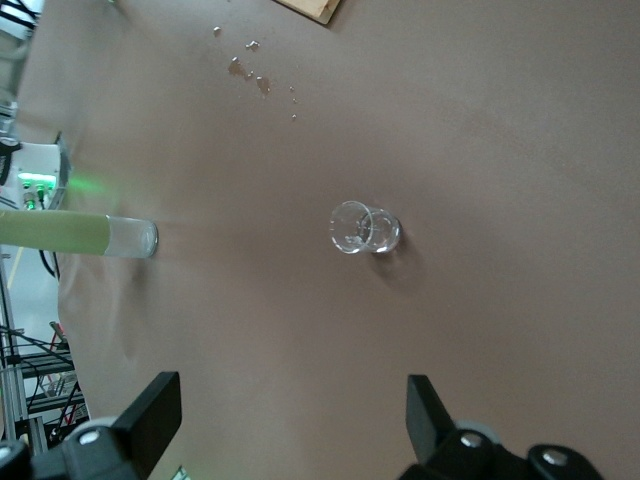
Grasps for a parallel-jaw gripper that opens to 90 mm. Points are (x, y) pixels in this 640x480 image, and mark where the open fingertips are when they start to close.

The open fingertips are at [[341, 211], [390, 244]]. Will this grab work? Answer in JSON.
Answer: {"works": false, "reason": "finger_hits_object"}

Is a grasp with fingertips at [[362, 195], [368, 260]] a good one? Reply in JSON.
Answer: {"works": true}

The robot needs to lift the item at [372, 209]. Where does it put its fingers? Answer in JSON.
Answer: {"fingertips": [[364, 192], [364, 262]]}

